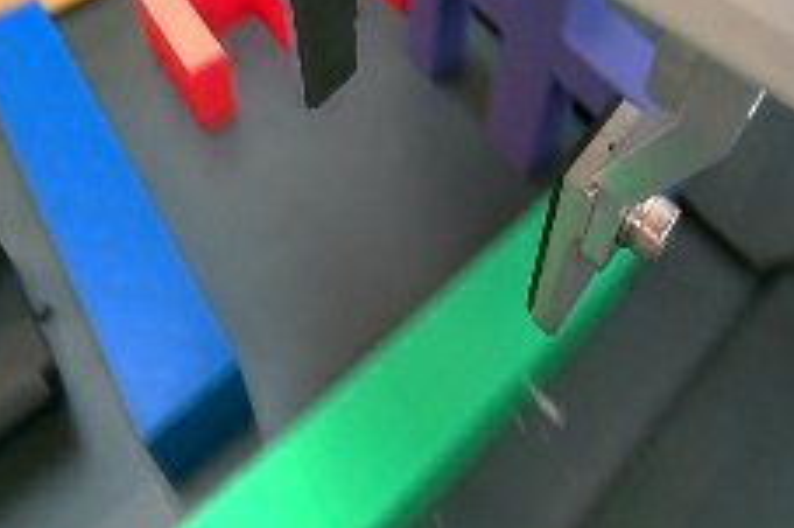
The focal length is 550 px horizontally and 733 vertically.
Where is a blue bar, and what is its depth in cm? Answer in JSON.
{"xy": [110, 222], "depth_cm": 21.8}
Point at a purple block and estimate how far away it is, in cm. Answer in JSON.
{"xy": [522, 15], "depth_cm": 24.7}
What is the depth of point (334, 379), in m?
0.24
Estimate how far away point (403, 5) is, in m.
0.34
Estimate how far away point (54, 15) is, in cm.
32.5
